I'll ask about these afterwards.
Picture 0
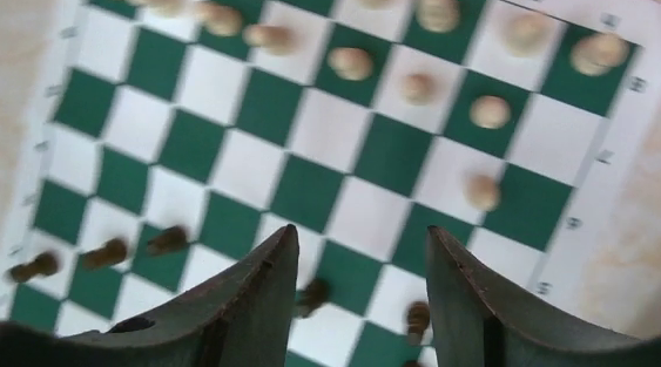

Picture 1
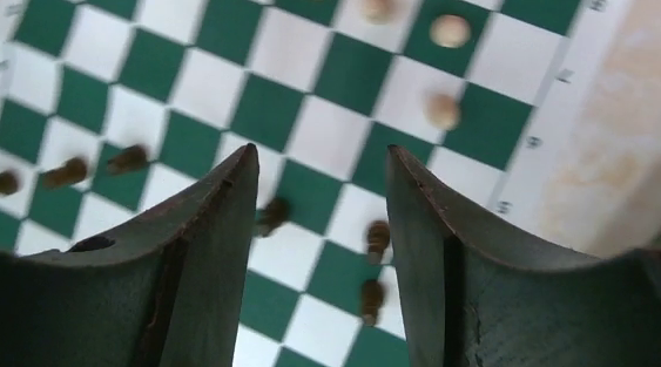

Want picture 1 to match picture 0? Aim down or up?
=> Up
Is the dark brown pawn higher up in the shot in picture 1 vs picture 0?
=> Yes
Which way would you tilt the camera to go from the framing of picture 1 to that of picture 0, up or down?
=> Up
